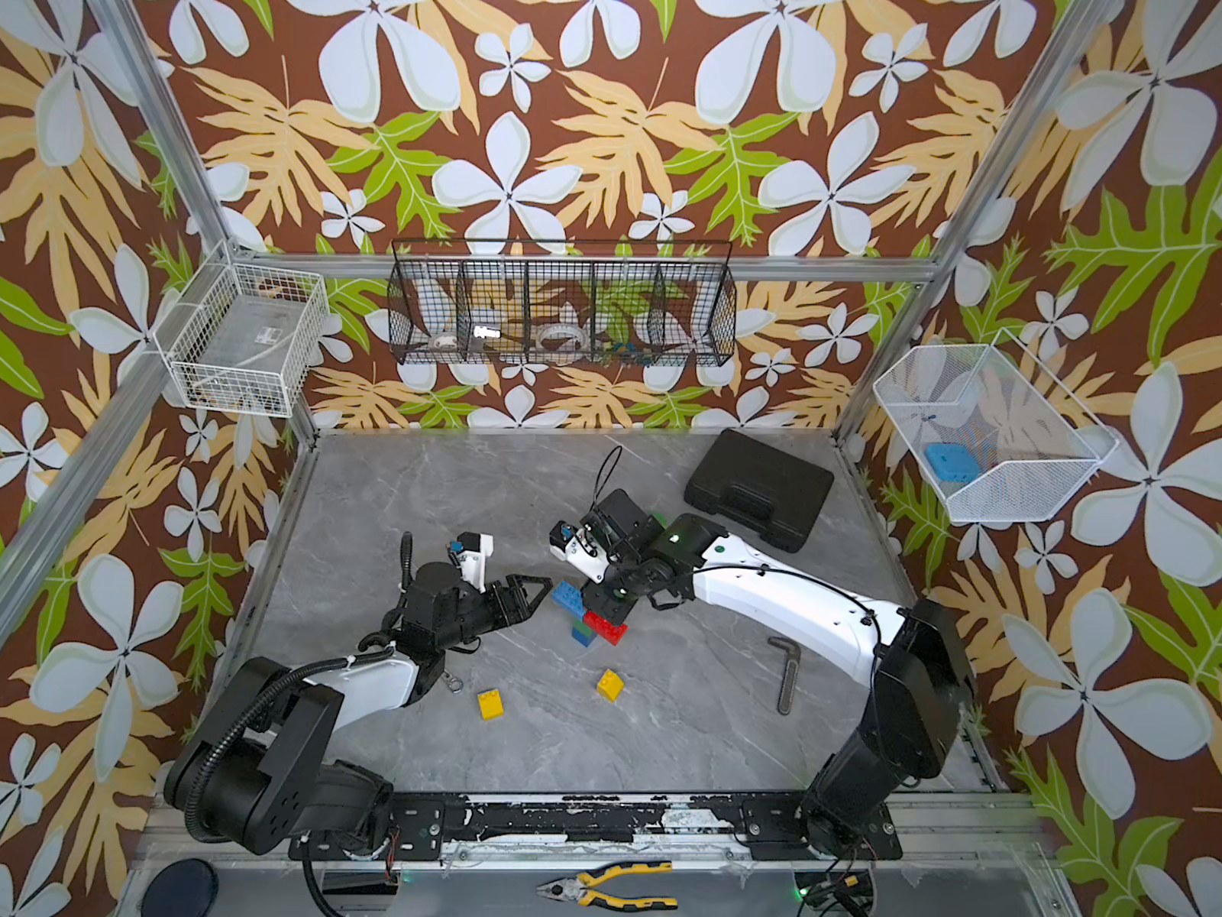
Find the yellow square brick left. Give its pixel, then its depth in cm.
(491, 702), 84.6 cm
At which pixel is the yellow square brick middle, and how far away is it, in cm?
(611, 685), 86.8 cm
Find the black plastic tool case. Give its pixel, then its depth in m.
(741, 474), 1.104 m
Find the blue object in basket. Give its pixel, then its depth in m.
(953, 463), 0.825 m
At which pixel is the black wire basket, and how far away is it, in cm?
(670, 304), 99.0 cm
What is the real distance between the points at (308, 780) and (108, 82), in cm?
86.5
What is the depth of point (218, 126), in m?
0.81
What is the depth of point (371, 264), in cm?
93.5
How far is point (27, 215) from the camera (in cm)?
58.6
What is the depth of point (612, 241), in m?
0.92
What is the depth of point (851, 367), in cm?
114.1
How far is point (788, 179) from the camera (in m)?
0.85
